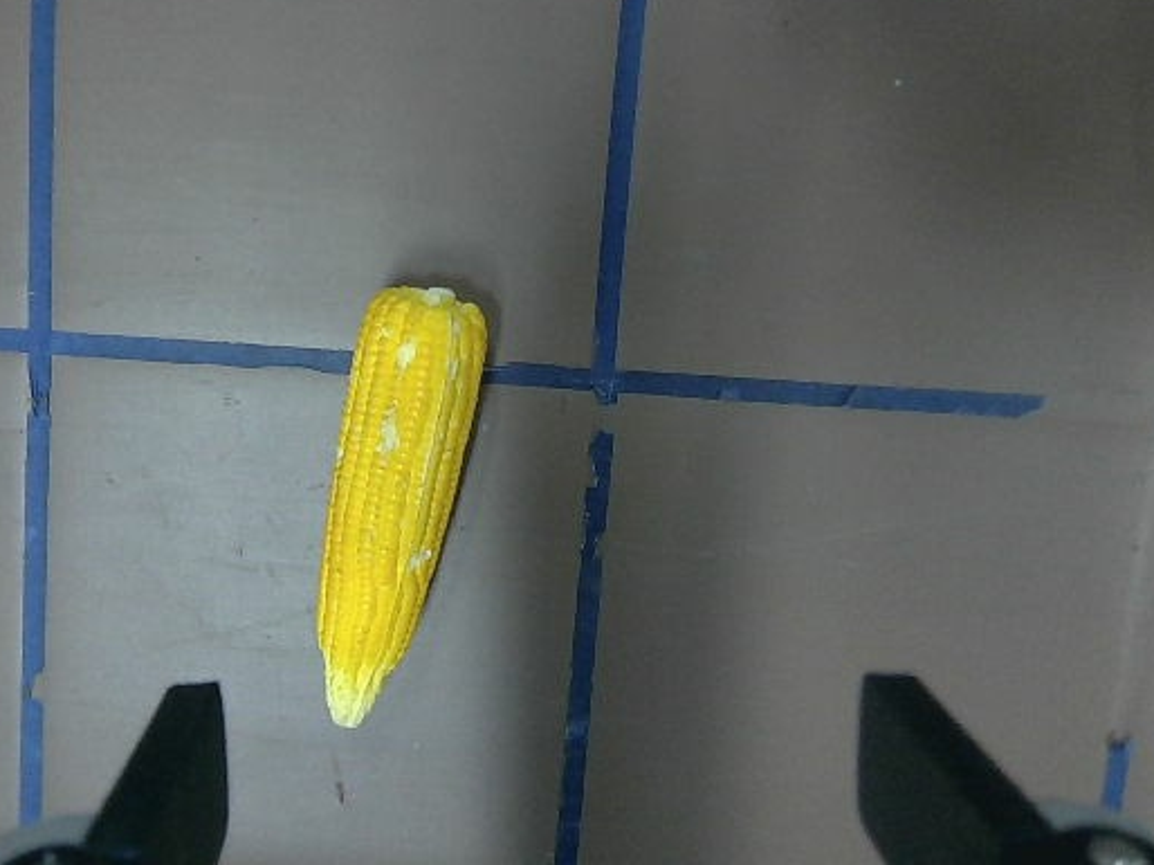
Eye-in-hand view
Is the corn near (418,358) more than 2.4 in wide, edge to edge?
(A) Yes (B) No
(B) No
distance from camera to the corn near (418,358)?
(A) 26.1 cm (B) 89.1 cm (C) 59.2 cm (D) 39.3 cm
(D) 39.3 cm
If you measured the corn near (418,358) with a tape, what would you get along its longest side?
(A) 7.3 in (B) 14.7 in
(A) 7.3 in
